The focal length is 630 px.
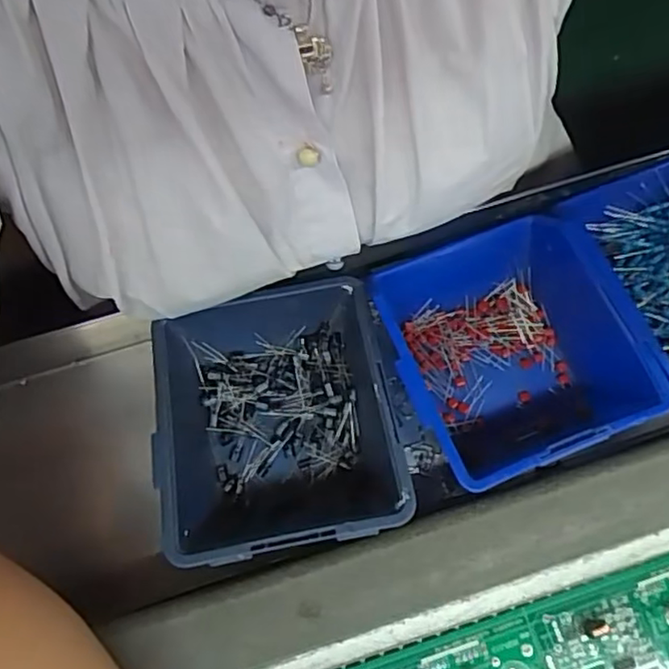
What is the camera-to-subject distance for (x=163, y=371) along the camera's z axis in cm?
33.5

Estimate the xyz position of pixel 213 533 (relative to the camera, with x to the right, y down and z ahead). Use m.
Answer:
(-0.066, 0.109, 0.346)

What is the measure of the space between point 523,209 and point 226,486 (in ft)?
0.79

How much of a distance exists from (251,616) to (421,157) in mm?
223

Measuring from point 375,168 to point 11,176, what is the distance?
0.15 meters

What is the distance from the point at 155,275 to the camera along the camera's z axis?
0.962ft

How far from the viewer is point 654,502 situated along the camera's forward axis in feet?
1.00

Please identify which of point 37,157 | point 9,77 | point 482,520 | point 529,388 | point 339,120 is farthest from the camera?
point 529,388

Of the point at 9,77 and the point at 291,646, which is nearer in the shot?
the point at 9,77

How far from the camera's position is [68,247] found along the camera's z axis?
28.6cm

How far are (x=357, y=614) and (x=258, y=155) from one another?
209 mm

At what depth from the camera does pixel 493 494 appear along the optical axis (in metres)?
0.30

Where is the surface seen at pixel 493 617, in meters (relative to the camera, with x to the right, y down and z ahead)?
(0.075, 0.133, 0.298)

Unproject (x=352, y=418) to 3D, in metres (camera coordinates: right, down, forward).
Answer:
(0.010, 0.048, 0.364)

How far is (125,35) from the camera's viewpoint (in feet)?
0.71

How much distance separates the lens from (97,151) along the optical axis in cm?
23.7

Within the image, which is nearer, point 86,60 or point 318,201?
point 86,60

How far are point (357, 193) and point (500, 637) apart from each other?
219mm

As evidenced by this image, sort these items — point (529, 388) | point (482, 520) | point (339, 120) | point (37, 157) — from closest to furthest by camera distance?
point (37, 157) → point (339, 120) → point (482, 520) → point (529, 388)

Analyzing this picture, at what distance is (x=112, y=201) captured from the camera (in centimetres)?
25.5

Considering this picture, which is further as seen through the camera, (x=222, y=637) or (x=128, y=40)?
(x=222, y=637)

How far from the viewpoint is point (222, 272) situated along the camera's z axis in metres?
0.30

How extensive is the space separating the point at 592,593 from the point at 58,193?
0.30m
